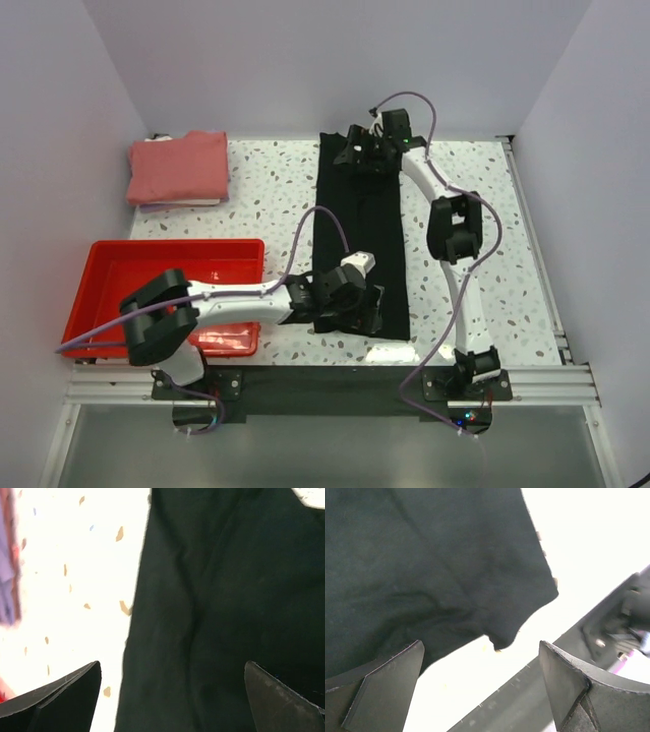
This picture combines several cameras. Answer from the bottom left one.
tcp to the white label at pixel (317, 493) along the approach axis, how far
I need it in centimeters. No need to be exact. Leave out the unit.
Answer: 7
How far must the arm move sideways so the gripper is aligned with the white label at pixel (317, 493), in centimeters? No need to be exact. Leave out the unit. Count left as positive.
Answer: -8
